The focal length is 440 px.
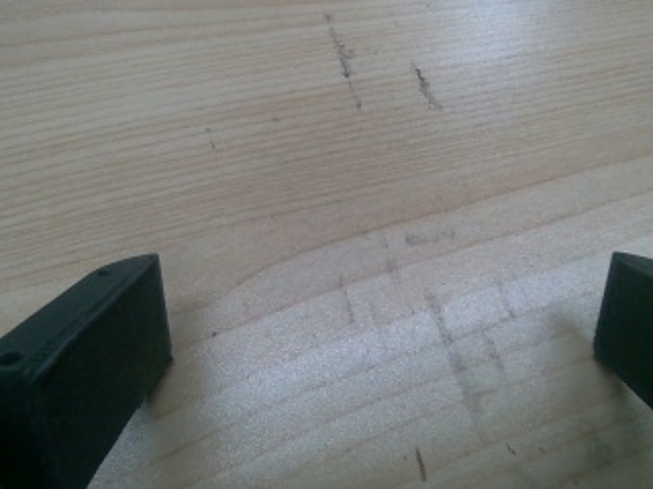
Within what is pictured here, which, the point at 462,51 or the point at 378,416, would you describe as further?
the point at 462,51

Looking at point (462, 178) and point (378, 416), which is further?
point (462, 178)

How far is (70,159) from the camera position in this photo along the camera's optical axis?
0.122 m

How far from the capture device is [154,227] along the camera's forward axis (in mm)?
112

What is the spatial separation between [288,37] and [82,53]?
65 millimetres

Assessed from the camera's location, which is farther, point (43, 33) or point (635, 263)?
point (43, 33)

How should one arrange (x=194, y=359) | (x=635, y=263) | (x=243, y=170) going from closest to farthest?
(x=635, y=263)
(x=194, y=359)
(x=243, y=170)

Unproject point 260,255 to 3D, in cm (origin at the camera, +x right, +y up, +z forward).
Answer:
(-1.6, -0.3, 10.8)

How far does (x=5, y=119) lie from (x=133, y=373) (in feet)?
0.329

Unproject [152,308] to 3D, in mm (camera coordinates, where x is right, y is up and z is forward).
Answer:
(-31, -11, 79)

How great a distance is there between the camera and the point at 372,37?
0.140 metres

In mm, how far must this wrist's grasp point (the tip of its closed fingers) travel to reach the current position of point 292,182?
32

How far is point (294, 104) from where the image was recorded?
12.9cm

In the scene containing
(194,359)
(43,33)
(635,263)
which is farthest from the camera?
(43,33)

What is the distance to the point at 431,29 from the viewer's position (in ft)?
0.465

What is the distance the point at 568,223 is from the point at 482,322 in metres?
0.036

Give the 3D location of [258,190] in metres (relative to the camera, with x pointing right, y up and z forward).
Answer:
(-0.018, 0.014, 0.116)

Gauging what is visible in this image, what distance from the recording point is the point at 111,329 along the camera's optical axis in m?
0.068

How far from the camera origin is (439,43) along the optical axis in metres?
0.139

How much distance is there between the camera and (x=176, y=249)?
0.109m

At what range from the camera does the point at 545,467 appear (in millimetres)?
85

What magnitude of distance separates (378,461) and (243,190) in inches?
2.81

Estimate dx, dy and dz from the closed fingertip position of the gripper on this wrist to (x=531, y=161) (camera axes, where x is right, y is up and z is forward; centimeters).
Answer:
(4.3, 3.0, 0.5)

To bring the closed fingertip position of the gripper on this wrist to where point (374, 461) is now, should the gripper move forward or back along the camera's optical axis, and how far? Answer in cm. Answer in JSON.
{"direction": "back", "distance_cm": 2.7}

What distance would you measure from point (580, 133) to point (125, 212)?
125 mm

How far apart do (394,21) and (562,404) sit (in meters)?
0.122

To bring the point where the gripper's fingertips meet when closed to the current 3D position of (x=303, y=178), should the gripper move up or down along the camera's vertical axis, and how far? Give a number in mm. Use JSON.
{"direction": "up", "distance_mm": 25}
